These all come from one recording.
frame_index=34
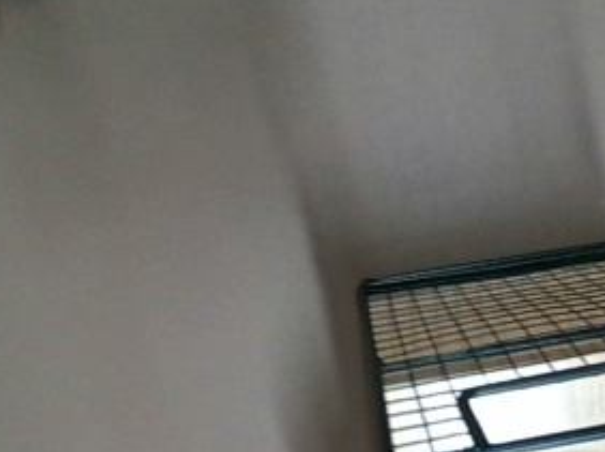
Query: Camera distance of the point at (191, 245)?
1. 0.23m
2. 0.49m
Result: 2. 0.49m
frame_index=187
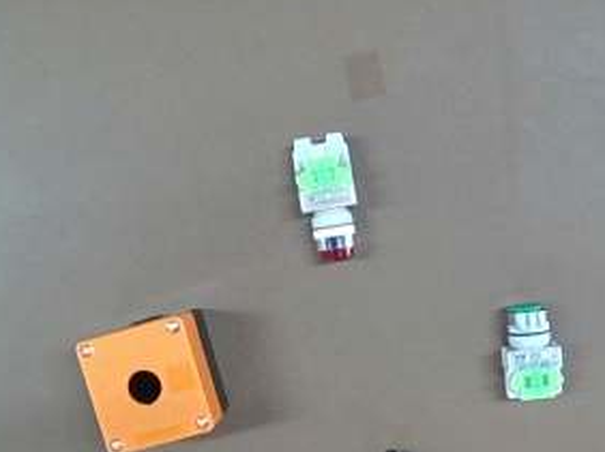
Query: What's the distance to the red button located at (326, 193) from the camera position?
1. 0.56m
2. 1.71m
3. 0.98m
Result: 1. 0.56m
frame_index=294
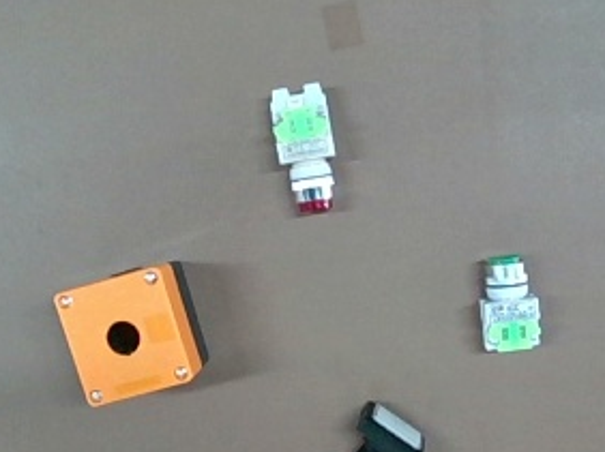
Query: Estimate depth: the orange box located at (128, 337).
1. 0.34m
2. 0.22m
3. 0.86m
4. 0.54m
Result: 4. 0.54m
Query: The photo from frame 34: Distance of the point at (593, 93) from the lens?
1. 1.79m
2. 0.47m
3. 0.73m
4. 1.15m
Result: 2. 0.47m
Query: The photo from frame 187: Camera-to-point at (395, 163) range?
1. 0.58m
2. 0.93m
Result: 1. 0.58m
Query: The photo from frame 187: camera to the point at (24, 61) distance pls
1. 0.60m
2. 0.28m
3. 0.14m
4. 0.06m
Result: 1. 0.60m
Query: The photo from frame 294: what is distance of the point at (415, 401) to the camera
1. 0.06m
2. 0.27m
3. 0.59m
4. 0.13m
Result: 3. 0.59m
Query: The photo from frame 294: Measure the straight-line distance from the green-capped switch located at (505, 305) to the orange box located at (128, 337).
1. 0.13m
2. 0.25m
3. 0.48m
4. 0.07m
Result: 2. 0.25m
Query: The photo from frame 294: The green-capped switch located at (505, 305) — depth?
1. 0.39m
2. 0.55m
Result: 2. 0.55m
